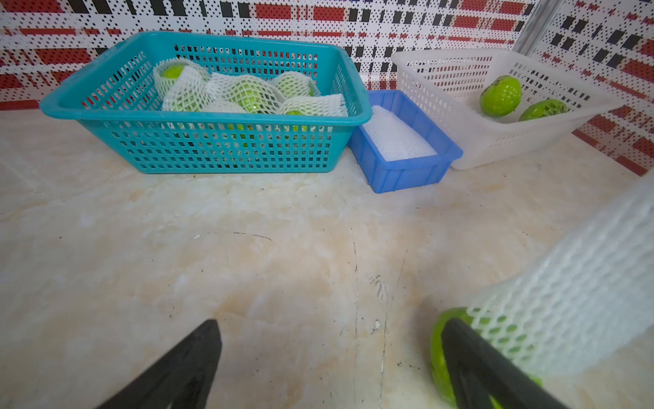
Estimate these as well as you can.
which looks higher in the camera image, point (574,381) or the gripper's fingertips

the gripper's fingertips

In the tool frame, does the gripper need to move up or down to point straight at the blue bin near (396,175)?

down

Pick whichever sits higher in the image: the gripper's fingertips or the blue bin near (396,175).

the blue bin near (396,175)

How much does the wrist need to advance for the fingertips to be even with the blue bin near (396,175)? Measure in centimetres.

24.0

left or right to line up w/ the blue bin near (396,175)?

right

